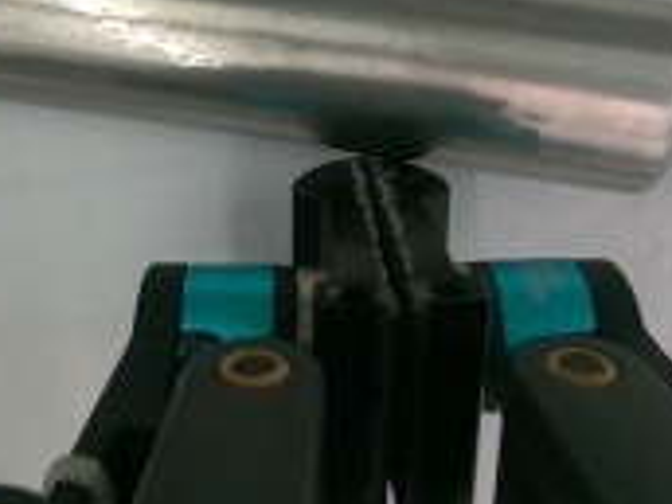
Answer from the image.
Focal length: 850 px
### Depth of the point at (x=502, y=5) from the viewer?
About 0.094 m.

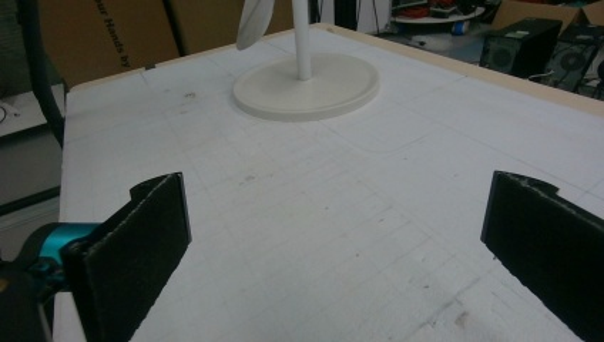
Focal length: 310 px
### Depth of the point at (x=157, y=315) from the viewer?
About 0.193 m.

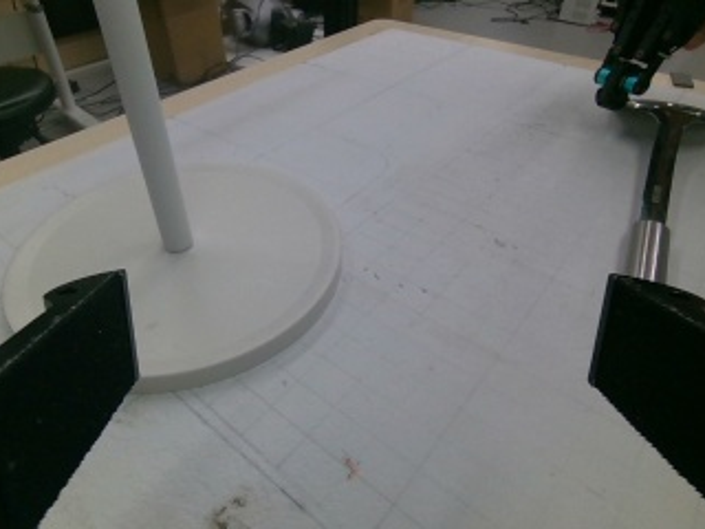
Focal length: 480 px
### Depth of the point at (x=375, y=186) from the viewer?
About 0.383 m.

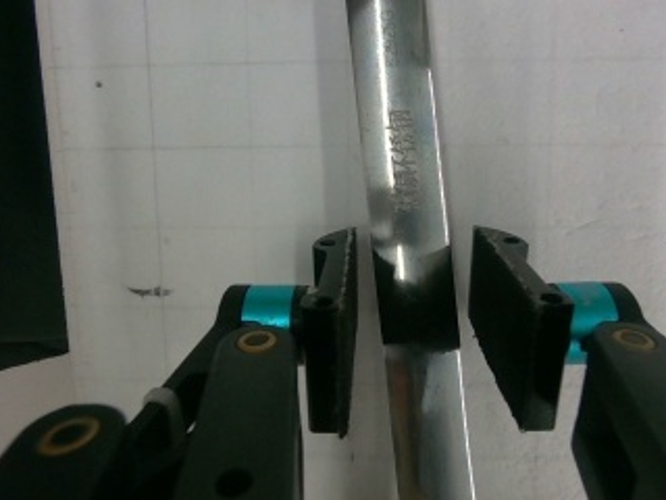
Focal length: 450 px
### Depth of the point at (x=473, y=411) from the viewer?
About 0.112 m.

